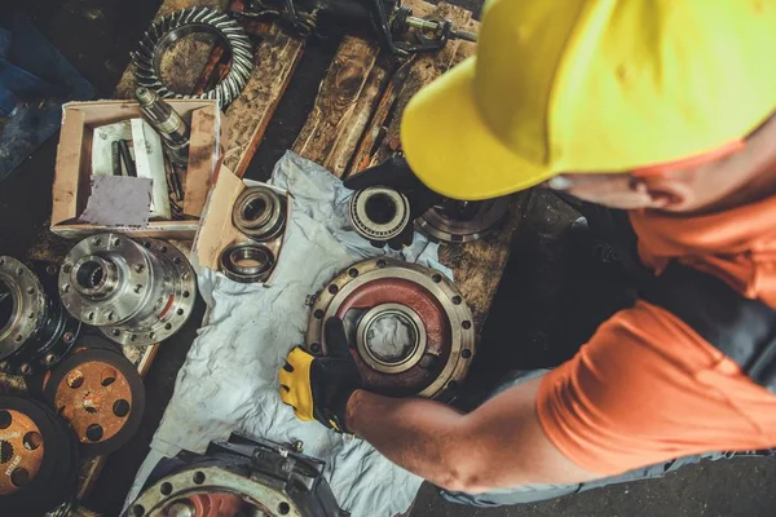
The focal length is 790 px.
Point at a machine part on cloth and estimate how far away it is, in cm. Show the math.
Position in the image: (406, 312)
Edges: (325, 287), (468, 366)
Span in the image = √((468 − 325)² + (366 − 287)²) = 163 px
Physical span ≈ 29.1 cm
Depth = focal length × physical span / span in the image = 790 × 29.1 / 163 = 141.0 cm
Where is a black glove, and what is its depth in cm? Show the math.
Position in the image: (321, 380)
Edges: (312, 419), (335, 317)
Span in the image = √((335 − 312)² + (419 − 317)²) = 105 px
Physical span ≈ 17.8 cm
Depth = focal length × physical span / span in the image = 790 × 17.8 / 105 = 133.9 cm
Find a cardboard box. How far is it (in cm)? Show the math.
Position in the image: (82, 166)
Edges: (54, 179), (221, 150)
Span in the image = √((221 − 54)² + (179 − 150)²) = 169 px
Physical span ≈ 30.5 cm
Depth = focal length × physical span / span in the image = 790 × 30.5 / 169 = 142.6 cm
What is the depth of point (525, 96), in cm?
91.6
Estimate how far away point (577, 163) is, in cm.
92.3
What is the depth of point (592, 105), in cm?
88.8
